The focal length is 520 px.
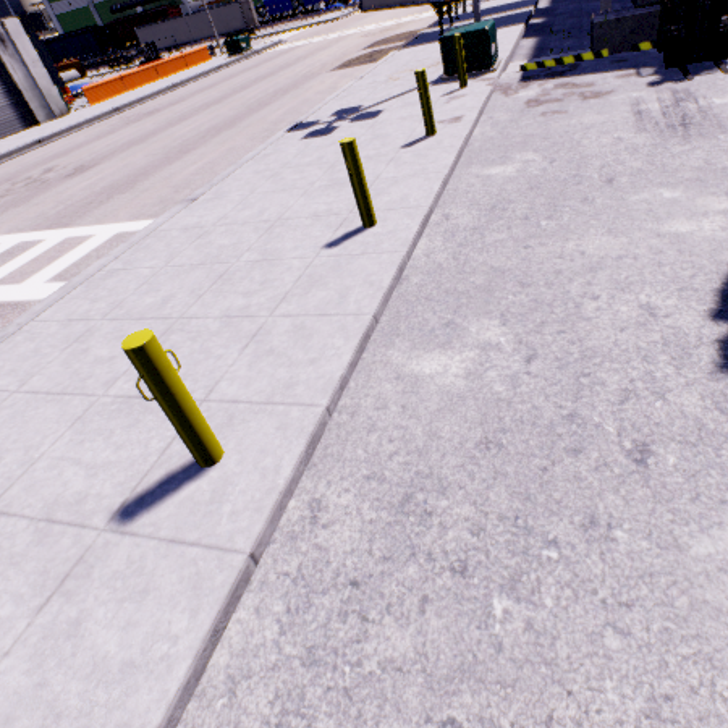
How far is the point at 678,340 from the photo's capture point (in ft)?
13.3

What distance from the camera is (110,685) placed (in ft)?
10.2

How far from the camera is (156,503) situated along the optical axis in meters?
4.06

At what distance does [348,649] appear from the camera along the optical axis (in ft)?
9.91

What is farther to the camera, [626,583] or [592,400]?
[592,400]

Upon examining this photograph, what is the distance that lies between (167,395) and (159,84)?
34.8 meters

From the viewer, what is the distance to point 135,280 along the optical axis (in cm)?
755

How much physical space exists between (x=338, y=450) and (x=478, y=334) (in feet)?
5.63

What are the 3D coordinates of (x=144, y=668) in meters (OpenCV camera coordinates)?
(-1.18, 1.65, 3.12)

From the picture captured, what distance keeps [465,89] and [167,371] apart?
11439 millimetres

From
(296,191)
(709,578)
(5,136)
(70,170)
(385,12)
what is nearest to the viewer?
(709,578)

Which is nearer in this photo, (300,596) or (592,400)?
(300,596)

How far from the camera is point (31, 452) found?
16.3ft

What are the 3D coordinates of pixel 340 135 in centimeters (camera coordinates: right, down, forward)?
(-51, -522, 1135)

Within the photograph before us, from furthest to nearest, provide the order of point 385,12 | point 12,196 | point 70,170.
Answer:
point 385,12
point 70,170
point 12,196

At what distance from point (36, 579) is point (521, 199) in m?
6.46

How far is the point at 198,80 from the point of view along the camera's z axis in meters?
31.2

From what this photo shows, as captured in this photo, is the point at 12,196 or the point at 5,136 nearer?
the point at 12,196

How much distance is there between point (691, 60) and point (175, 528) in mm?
12122

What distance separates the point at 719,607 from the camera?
2629mm

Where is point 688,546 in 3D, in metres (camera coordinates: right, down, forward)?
(1.83, 1.01, 2.89)

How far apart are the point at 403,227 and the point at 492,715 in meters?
5.40

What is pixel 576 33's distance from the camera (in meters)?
17.7
